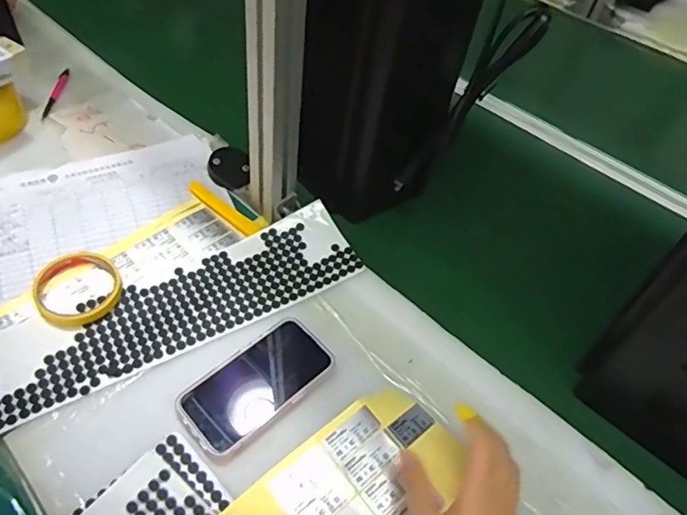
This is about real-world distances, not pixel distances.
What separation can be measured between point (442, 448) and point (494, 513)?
10.4cm

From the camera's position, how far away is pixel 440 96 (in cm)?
63.2

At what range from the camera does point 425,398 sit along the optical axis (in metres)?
0.532

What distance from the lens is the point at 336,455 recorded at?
45.8 centimetres

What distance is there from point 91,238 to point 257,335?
0.779 feet

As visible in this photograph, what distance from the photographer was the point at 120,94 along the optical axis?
793 millimetres

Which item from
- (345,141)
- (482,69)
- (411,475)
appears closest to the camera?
(411,475)

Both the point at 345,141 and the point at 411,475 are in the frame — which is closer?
the point at 411,475

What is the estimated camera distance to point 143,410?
1.615 feet

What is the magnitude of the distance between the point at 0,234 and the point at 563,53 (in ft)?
3.684

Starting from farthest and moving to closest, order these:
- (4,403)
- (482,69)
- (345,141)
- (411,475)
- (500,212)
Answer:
(500,212), (345,141), (482,69), (4,403), (411,475)

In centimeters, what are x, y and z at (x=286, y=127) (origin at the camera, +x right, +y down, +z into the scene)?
(-6.3, -14.1, 58.1)

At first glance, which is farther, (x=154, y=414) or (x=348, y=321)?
(x=348, y=321)

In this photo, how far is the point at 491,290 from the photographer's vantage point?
0.707m

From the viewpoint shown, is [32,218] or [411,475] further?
[32,218]

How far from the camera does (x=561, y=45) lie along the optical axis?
117.0 centimetres

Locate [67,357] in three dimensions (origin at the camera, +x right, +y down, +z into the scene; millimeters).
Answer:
(-276, 100, 520)

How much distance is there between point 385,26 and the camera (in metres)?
0.521

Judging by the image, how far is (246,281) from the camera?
599mm

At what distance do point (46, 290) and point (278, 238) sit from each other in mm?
260

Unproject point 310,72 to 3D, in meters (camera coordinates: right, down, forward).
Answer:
(-0.034, -0.188, 0.543)

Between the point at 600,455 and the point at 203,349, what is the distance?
1.282 ft

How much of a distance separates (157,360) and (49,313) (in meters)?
0.131
